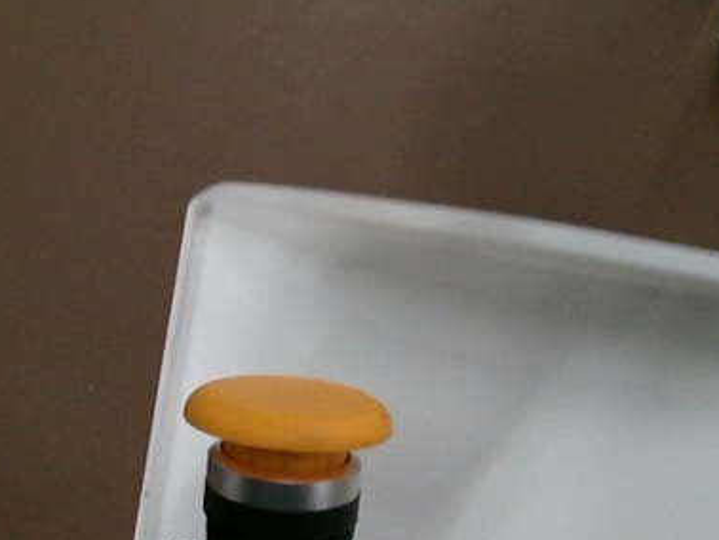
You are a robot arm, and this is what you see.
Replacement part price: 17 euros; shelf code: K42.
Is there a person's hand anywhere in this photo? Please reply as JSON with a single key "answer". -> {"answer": "no"}
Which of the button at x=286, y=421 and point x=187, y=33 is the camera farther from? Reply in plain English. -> Point x=187, y=33, I'd say.
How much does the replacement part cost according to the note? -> The replacement part costs 17 euros.
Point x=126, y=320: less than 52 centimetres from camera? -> yes
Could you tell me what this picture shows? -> An orange mushroom-shaped button with a silver ring and a black base appears in front of a white, tray-like surface with a raised rim, against a plain brown background.
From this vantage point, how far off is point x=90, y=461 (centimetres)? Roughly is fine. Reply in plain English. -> That's 40 centimetres.
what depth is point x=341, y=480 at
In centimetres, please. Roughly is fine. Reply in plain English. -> Point x=341, y=480 sits about 13 centimetres away.
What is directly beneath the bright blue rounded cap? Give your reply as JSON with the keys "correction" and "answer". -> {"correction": "The rounded cap is orange, not blue.", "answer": "A short orange neck, with a silver ring and a black part below it."}
